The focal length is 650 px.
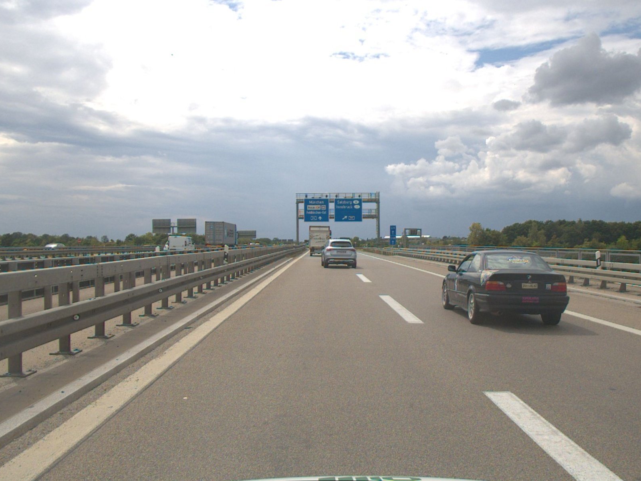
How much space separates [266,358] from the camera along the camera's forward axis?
8.20 meters

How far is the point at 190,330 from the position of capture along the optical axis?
1085 centimetres

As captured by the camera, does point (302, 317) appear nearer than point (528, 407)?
No

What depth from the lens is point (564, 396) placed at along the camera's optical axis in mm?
6354

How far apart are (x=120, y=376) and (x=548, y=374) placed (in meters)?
4.85

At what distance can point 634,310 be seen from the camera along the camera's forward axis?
47.3 ft

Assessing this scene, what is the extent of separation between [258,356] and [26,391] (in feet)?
9.82

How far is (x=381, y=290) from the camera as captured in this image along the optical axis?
1964 centimetres

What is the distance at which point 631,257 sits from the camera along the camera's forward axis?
67.6 feet

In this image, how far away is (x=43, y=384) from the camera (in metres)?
6.48

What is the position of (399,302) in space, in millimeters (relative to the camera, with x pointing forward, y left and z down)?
(15901, -1953, 1444)

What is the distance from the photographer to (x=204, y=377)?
23.5ft

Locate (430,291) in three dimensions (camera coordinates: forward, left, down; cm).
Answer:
(1938, -330, 146)

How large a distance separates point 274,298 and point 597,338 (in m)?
8.64

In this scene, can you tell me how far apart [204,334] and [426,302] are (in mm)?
6934

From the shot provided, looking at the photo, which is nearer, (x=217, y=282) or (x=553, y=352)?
(x=553, y=352)

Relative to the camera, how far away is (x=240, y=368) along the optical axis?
301 inches

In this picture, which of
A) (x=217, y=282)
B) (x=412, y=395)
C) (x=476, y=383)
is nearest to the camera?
(x=412, y=395)

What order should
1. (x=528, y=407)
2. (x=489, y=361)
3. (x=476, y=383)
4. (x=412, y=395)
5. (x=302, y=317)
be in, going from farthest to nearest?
(x=302, y=317), (x=489, y=361), (x=476, y=383), (x=412, y=395), (x=528, y=407)

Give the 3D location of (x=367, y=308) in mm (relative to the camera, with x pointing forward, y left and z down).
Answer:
(14464, -1057, 1451)

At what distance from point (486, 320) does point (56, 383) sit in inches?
288

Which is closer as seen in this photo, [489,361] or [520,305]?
[489,361]

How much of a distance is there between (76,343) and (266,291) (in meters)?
10.2
